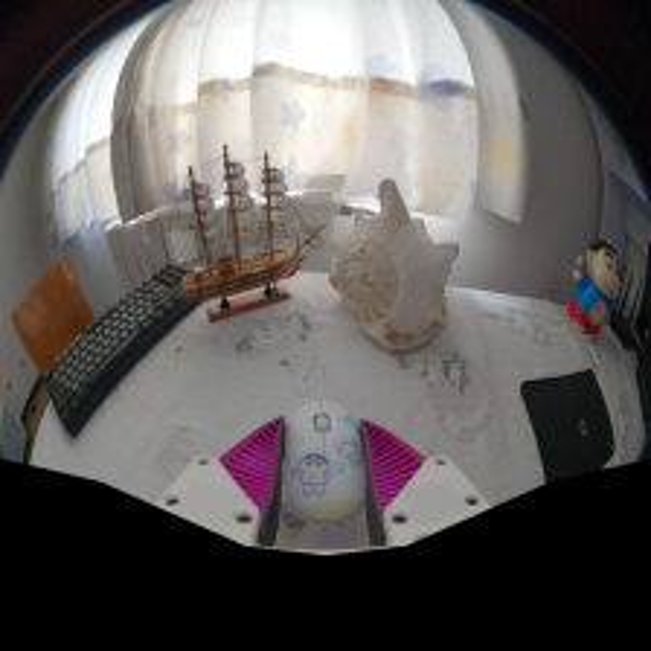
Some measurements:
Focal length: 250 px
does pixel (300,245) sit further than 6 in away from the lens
yes
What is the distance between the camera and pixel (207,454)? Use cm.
20.1 cm
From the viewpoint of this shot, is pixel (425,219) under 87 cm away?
yes
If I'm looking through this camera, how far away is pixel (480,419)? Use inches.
9.0 in
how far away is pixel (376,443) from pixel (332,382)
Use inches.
6.3 in
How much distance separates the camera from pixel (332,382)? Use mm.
278 mm
